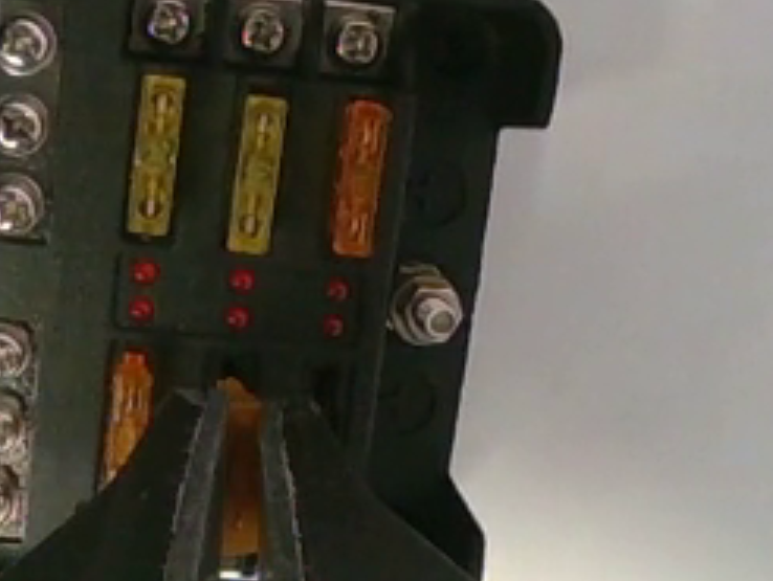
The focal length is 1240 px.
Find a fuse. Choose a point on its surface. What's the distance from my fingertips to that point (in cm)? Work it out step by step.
Where the fingertips would meet: pixel (216, 421), depth ≈ 14.9 cm
Fuse: pixel (265, 114), depth ≈ 15.2 cm
Ahead = object depth - fingertip depth = 15.2 - 14.9 = 0.3 cm
Right of the fingertips ≈ 0.6 cm
Down from the fingertips ≈ -3.7 cm
Straight-line distance = √(ahead² + right² + down²) = √(0.3² + 0.6² + (-3.7)²) = 3.8 cm
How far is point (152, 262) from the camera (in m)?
0.156
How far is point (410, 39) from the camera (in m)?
0.153
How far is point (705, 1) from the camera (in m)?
0.185
